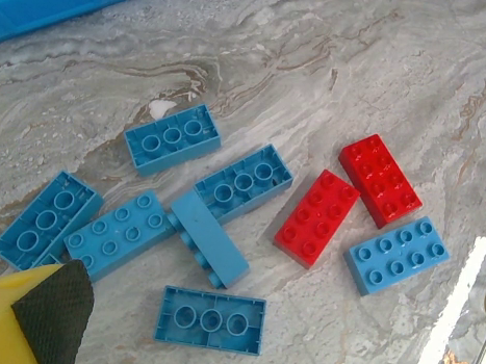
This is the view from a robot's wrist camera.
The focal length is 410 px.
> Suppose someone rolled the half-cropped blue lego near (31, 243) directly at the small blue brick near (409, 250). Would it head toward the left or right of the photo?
Right
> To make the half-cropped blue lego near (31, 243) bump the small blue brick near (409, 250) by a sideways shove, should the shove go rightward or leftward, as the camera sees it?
Rightward
